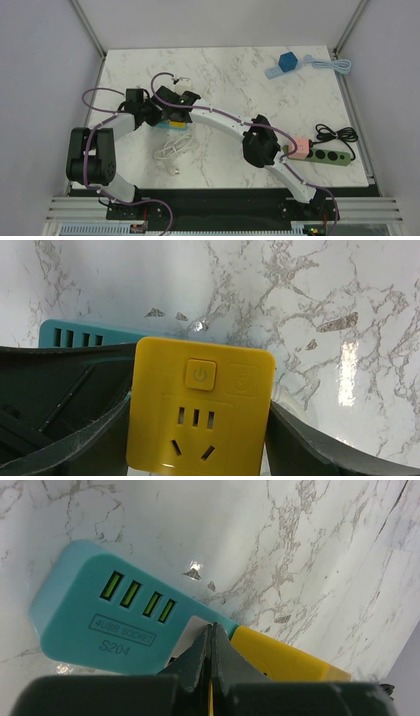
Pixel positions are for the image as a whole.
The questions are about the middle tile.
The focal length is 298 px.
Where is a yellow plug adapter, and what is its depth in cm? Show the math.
Position in the image: (203, 374)
Edge pixels: (130, 405), (266, 420)
Span in the image = sqrt((266 - 130)**2 + (420 - 405)**2) = 137 px
Actual span ~ 5.8 cm
Depth = focal length * actual span / span in the image = 298 * 5.8 / 137 = 12.6 cm
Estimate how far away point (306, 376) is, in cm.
20.4
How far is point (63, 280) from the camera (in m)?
0.226
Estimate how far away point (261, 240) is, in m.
0.192
